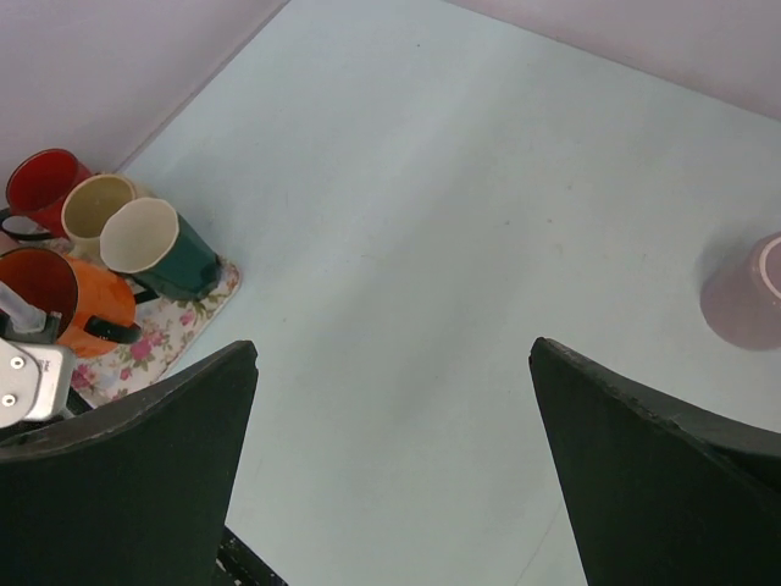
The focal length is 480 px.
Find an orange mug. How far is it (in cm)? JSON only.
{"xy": [93, 299], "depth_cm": 38.2}
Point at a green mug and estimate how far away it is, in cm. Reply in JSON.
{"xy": [150, 244], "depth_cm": 47.6}
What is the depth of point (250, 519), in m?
0.46
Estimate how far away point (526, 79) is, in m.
0.61
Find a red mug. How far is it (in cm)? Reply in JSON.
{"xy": [42, 182], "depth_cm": 57.0}
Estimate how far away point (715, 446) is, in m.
0.07
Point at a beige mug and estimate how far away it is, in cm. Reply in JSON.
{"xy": [99, 195], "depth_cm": 53.9}
